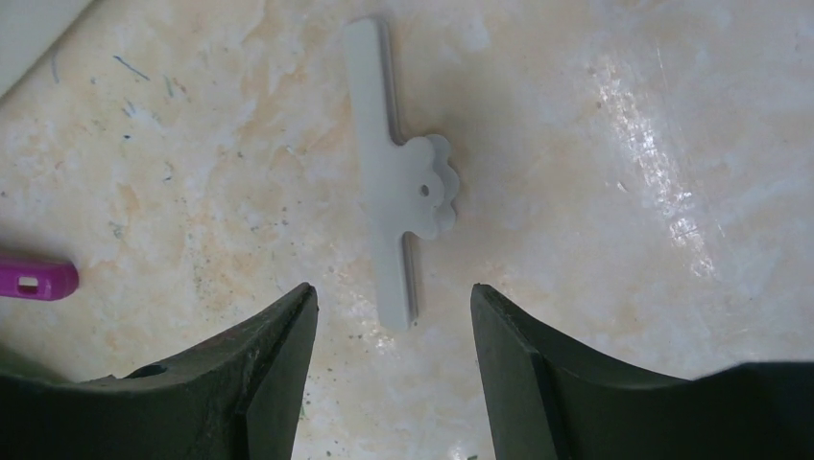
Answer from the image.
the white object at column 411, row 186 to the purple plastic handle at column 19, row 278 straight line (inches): 10.5
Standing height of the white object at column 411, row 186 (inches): 0.8
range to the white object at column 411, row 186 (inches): 7.3
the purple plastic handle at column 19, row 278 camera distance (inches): 10.3
